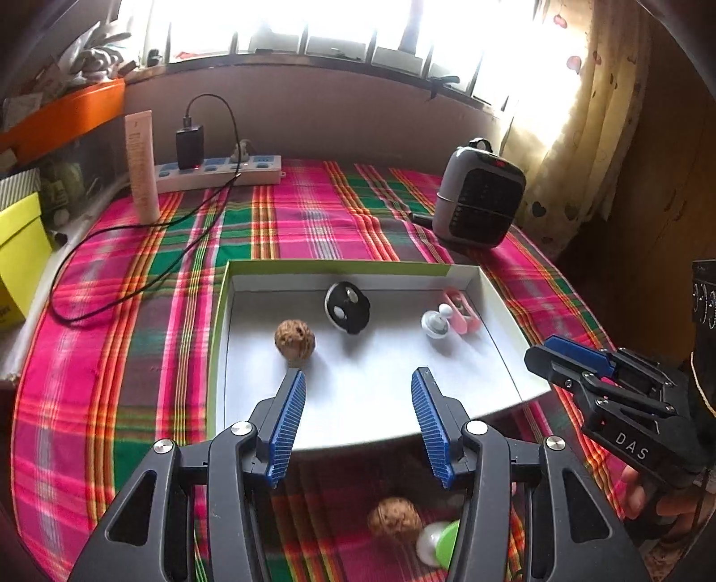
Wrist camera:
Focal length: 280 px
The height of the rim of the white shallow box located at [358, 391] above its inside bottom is 0.030 meters.
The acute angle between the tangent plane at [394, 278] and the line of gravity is 5°.
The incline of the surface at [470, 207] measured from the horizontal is 84°.
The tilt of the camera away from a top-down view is 47°.
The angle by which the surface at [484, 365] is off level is 1°.
